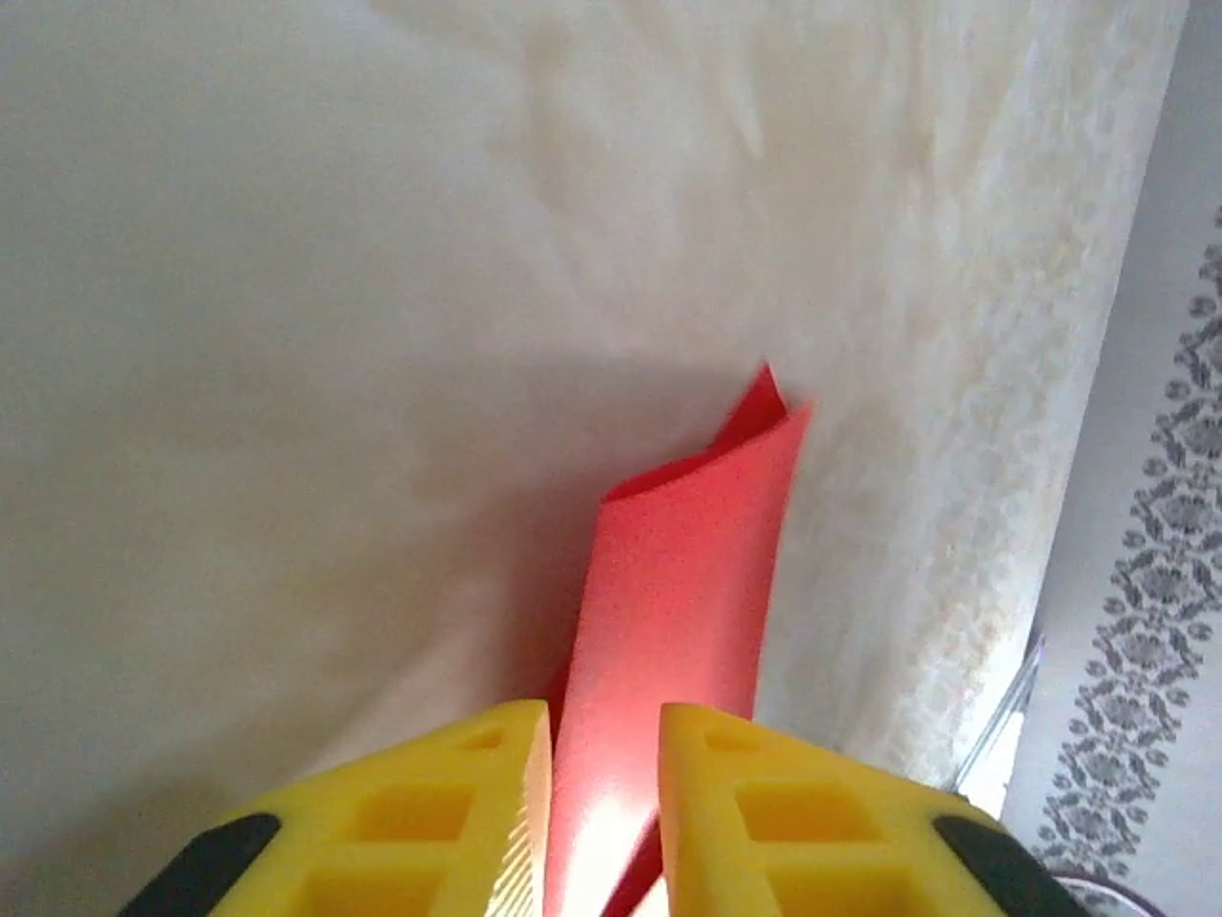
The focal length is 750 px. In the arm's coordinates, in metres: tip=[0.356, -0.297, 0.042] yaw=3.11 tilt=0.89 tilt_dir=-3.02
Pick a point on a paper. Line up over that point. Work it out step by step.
Paper: at (678, 574)
Spot straight below the gripper: (466, 662)
Offset right in the image ≈ 0.045 m
Offset up in the image ≈ -0.002 m
Image right, in the arm's axes = (cos(yaw), sin(yaw)) = (cos(3.11), sin(3.11)) = (-1.000, 0.032)
Image up, in the arm's axes = (-sin(yaw), cos(yaw)) = (-0.032, -1.000)
Move = offset right × image right + offset up × image up = 0.045 × (-1.000, 0.032) + (-0.002) × (-0.032, -1.000) = (-0.045, 0.003) m
New position = tip + move = (0.356, -0.297) + (-0.045, 0.003) = (0.311, -0.294) m
Length of the move = √((-0.045)² + 0.003²) = 0.045 m
Already lined up (within 0.02 m)? 0.045 ≥ 0.02, so no
